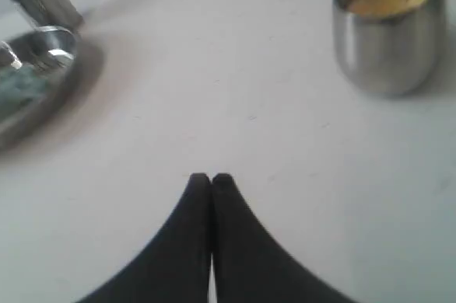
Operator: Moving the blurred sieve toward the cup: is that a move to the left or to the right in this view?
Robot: Right
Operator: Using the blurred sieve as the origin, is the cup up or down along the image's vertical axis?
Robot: Up
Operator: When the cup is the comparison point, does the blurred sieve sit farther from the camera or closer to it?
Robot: Farther
